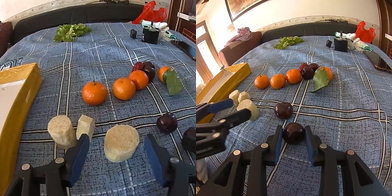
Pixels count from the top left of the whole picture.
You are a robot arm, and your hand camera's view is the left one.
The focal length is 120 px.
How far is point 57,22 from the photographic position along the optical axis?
3.896 ft

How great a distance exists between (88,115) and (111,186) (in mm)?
99

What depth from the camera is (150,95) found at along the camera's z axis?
7.54 inches

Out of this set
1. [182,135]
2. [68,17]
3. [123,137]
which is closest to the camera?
[123,137]

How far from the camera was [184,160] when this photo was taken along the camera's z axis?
108 mm

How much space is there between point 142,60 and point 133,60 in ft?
0.073

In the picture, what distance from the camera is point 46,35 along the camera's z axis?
19.06 inches

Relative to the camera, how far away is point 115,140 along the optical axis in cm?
11.1

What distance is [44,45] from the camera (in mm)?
384

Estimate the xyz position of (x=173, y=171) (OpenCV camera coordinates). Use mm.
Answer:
(47, 47, 56)

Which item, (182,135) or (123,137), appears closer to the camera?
(123,137)

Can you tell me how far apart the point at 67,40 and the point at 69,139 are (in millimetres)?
365

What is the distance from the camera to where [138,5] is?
3.736ft

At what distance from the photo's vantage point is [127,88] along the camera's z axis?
0.569 ft

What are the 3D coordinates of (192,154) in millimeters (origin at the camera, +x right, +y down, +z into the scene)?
(122, 74, 111)

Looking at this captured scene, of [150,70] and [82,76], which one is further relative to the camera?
[82,76]

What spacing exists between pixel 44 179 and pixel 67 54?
11.83 inches
